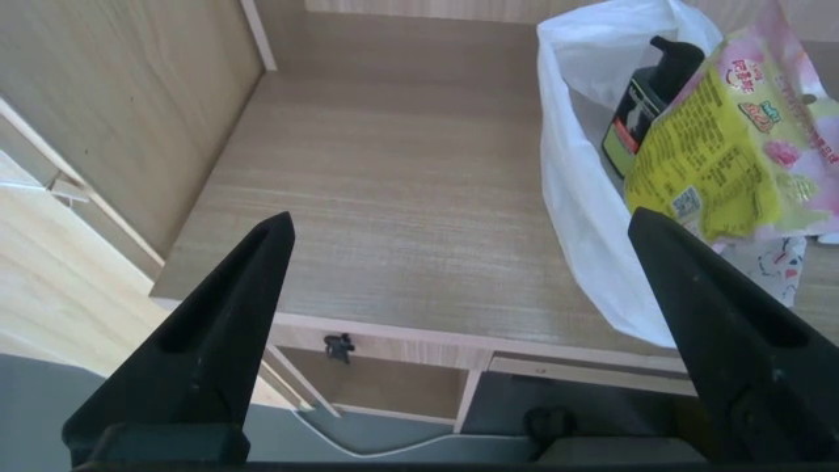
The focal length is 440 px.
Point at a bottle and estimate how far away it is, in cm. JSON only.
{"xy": [657, 83], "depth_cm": 37.6}
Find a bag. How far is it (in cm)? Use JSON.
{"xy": [595, 38], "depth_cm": 41.2}
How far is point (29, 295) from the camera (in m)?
0.536
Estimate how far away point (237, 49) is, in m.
0.496
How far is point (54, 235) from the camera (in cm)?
37.5
